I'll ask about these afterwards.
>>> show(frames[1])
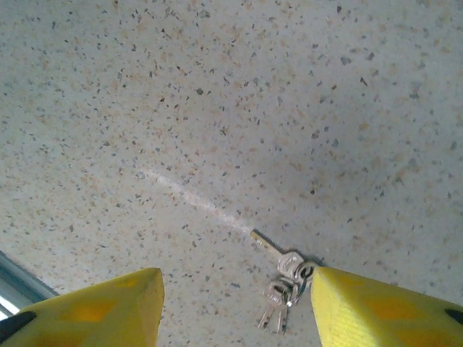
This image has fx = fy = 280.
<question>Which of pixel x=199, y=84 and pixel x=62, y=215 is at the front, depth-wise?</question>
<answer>pixel x=199, y=84</answer>
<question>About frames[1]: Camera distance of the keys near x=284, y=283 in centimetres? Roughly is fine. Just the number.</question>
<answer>15</answer>
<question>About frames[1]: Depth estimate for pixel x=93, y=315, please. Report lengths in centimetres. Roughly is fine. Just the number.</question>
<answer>7</answer>
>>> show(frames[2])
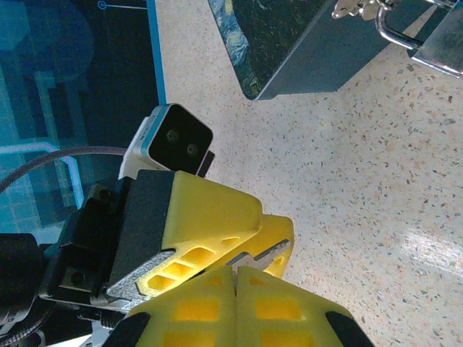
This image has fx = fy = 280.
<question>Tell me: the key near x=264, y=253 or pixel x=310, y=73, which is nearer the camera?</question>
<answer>key near x=264, y=253</answer>
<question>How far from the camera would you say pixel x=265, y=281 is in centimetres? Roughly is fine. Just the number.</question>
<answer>8</answer>
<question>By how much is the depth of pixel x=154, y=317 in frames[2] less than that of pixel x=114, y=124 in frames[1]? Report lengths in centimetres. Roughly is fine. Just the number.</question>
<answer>11</answer>
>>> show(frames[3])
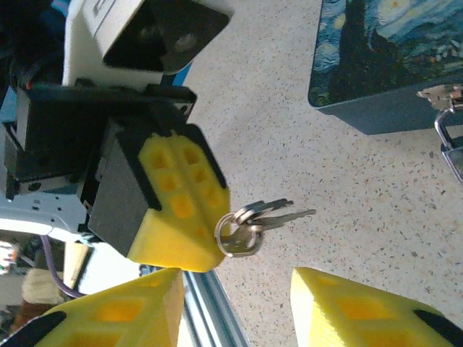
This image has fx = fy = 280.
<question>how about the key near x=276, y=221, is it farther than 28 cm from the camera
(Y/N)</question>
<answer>N</answer>
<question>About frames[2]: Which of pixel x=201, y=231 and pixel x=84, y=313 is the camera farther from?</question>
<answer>pixel x=84, y=313</answer>
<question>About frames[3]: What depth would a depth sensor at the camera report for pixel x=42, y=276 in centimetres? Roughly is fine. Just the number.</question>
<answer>300</answer>
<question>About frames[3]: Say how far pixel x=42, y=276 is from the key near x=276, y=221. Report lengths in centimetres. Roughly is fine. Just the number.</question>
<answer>370</answer>
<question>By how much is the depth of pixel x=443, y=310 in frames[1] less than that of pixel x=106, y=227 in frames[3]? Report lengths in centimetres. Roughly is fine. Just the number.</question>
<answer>7</answer>
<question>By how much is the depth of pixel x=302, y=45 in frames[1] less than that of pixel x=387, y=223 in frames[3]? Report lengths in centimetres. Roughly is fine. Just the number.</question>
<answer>10</answer>
